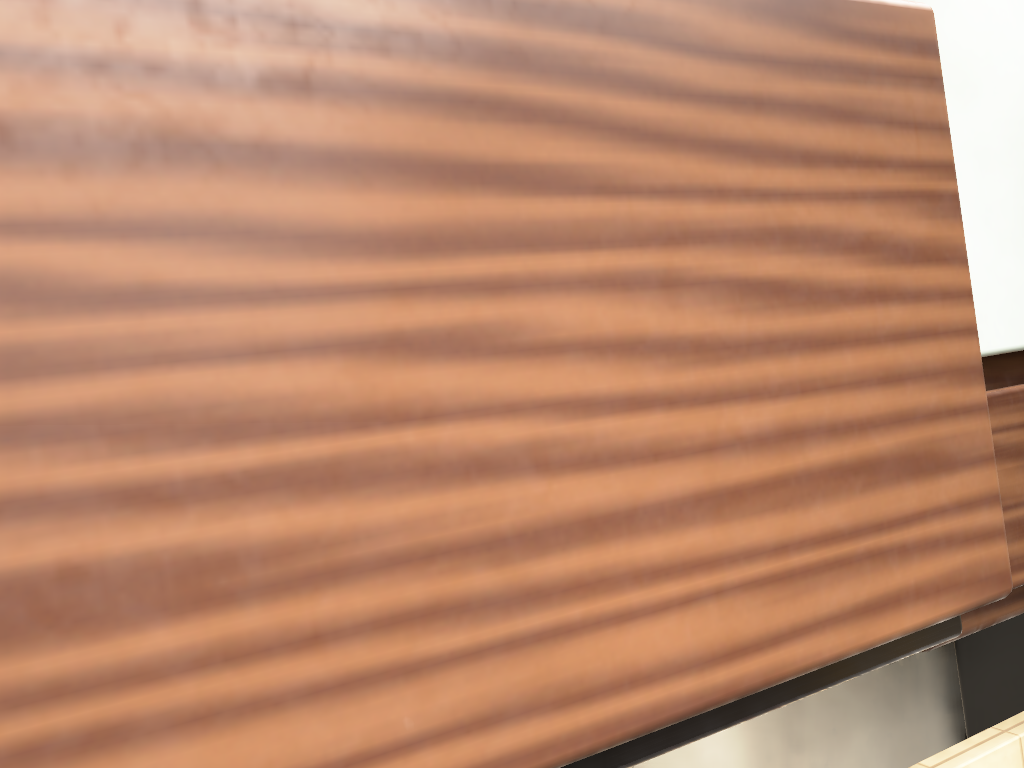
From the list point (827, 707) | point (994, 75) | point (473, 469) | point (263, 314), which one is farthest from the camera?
point (827, 707)

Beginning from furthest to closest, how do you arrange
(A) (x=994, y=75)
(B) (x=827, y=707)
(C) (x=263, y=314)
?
(B) (x=827, y=707) > (A) (x=994, y=75) > (C) (x=263, y=314)

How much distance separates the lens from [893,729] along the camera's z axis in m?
1.805

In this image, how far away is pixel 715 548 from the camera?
73.3cm

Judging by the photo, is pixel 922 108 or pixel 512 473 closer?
pixel 512 473

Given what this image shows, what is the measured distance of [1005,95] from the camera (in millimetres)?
1266

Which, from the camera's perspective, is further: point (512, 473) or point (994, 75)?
point (994, 75)

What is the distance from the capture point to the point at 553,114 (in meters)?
0.686

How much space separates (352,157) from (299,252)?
0.265 ft

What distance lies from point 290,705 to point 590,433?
295mm

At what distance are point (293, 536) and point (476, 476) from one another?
13.9cm

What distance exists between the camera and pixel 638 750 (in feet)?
2.398

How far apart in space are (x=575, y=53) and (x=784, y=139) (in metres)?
0.231

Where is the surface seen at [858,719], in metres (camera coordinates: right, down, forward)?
(0.713, 0.690, 1.761)

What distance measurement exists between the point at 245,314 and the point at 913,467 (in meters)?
0.658

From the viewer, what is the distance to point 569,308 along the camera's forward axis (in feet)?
2.235

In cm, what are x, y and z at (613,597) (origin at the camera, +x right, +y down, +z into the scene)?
(8.1, 17.0, 68.2)

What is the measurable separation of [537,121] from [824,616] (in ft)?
1.674

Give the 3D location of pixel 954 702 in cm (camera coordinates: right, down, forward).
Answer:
(98.2, 70.6, 189.9)

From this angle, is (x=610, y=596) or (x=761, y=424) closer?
(x=610, y=596)

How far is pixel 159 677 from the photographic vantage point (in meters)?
0.527

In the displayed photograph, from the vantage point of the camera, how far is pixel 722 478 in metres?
0.741

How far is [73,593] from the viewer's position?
1.670ft
